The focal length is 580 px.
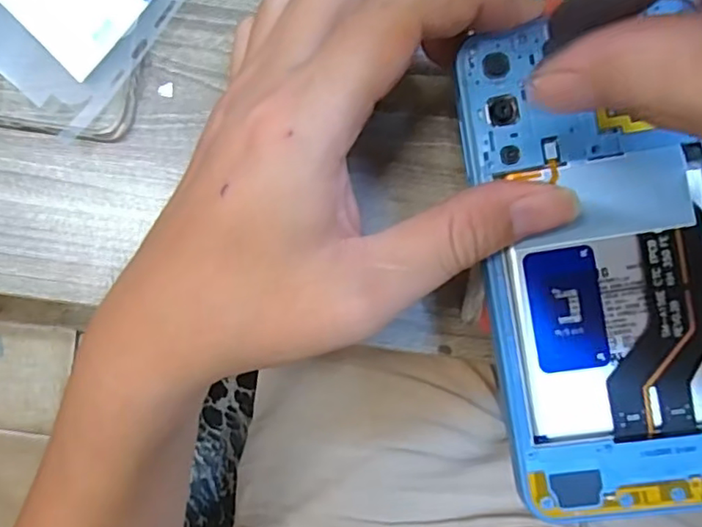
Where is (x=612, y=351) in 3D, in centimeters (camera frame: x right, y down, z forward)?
(8.1, 2.8, 19.6)

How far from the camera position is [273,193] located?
0.163 meters

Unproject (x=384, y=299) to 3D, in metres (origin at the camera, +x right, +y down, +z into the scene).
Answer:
(0.009, 0.011, 0.173)

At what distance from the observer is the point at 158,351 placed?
183mm

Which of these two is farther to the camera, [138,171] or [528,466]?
[138,171]

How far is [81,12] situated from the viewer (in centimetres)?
22.8

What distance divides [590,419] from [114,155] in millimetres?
204

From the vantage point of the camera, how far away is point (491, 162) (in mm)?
197

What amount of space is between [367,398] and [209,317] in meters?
0.218

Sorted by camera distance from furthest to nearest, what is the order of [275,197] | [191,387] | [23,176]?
1. [23,176]
2. [191,387]
3. [275,197]

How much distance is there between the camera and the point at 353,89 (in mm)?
162

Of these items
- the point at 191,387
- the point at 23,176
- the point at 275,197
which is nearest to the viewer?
the point at 275,197

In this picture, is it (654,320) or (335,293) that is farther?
(654,320)

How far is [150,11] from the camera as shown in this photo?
0.228m

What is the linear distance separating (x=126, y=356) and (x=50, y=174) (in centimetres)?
10.1

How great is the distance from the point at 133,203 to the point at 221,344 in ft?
0.302

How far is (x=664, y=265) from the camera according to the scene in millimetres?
197

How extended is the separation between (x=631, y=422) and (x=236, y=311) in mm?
129

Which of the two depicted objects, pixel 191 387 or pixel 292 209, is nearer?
pixel 292 209

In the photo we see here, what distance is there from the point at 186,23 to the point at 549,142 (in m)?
0.152

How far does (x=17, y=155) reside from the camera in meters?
0.233

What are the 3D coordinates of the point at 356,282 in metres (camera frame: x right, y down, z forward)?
(0.001, 0.006, 0.170)

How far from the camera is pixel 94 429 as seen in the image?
19.6 cm
